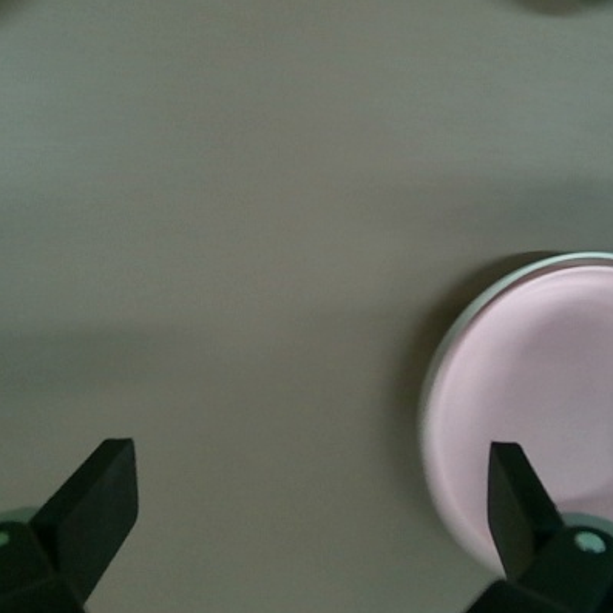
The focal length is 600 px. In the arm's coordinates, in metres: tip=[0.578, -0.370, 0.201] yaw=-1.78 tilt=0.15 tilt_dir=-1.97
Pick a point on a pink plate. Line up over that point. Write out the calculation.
Pink plate: at (576, 360)
Going straight down, the gripper lands at: (284, 318)
Offset right in the picture ≈ 0.175 m
Offset up in the picture ≈ -0.030 m
Picture right, in the arm's axes = (cos(yaw), sin(yaw)) = (cos(-1.78), sin(-1.78)) = (-0.208, -0.978)
Picture up, in the arm's axes = (-sin(yaw), cos(yaw)) = (0.978, -0.208)
Move = offset right × picture right + offset up × picture up = 0.175 × (-0.208, -0.978) + (-0.030) × (0.978, -0.208) = (-0.066, -0.165) m
Target = tip + move = (0.578, -0.370) + (-0.066, -0.165) = (0.512, -0.535) m
Distance to move = √((-0.066)² + (-0.165)²) = 0.178 m
Already lined up (within 0.02 m)? 0.178 ≥ 0.02, so no
